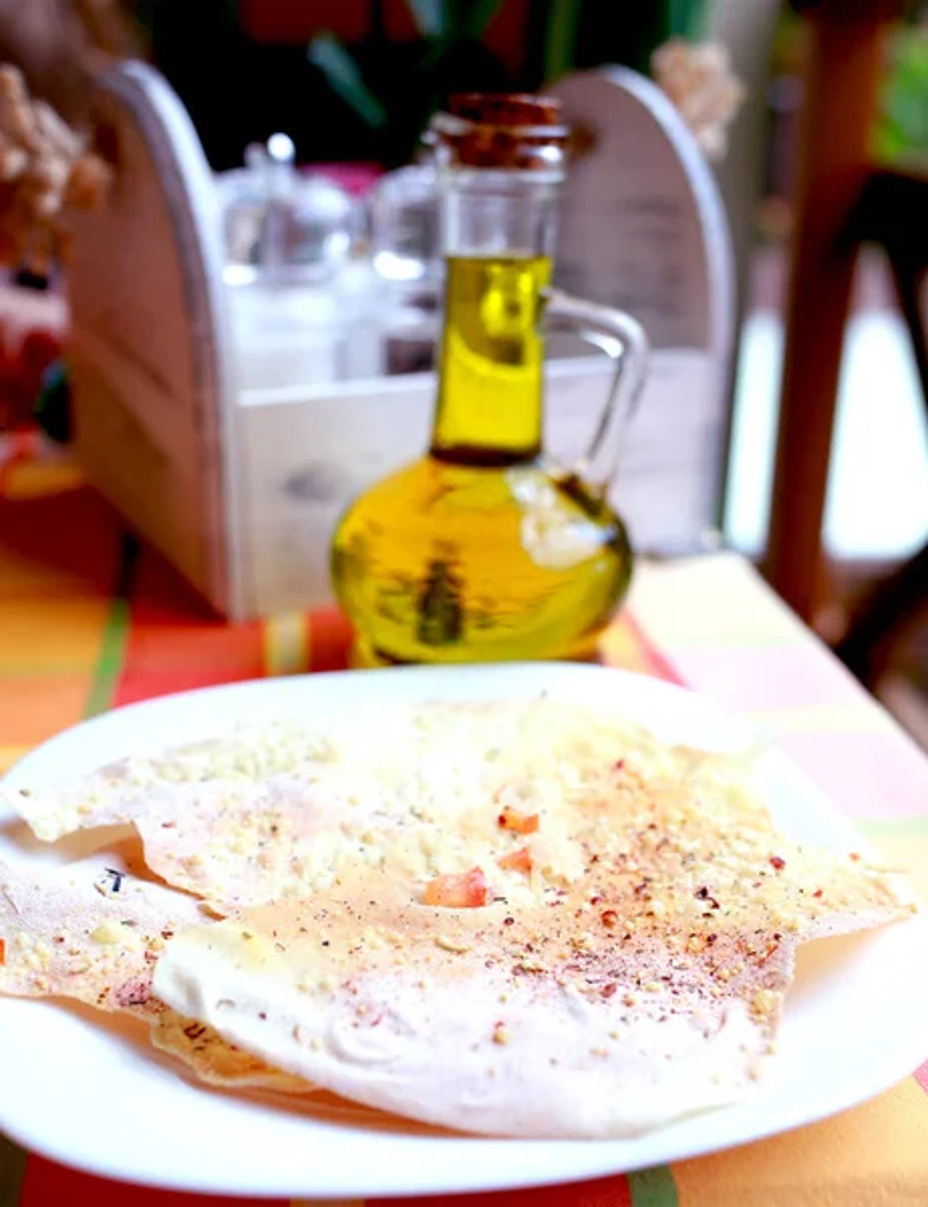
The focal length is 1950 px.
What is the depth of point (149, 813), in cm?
49.9
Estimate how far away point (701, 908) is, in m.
0.482
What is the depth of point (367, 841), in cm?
50.2
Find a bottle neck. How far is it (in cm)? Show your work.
Pixel: (494, 318)
Edges: (484, 465), (502, 171)
Size in pixels = sqrt((502 - 484)^2 + (465 - 171)^2) = 295 px
Real size ≈ 9.1 cm
Depth = focal length * real size / size in pixels = 1950 * 9.1 / 295 = 60.2 cm
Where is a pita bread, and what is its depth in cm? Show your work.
Pixel: (536, 982)
Edges: (174, 1006), (910, 910)
Size in pixels = sqrt((910 - 174)^2 + (1006 - 910)^2) = 742 px
Real size ≈ 17.3 cm
Depth = focal length * real size / size in pixels = 1950 * 17.3 / 742 = 45.5 cm
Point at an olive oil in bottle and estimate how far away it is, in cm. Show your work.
Pixel: (486, 467)
Edges: (470, 660), (522, 101)
Size in pixels = sqrt((522 - 470)^2 + (660 - 101)^2) = 561 px
Real size ≈ 17.7 cm
Depth = focal length * real size / size in pixels = 1950 * 17.7 / 561 = 61.5 cm
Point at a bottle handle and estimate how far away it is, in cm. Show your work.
Pixel: (623, 379)
Edges: (594, 302), (608, 487)
Size in pixels = sqrt((608 - 594)^2 + (487 - 302)^2) = 186 px
Real size ≈ 6.0 cm
Depth = focal length * real size / size in pixels = 1950 * 6.0 / 186 = 62.9 cm
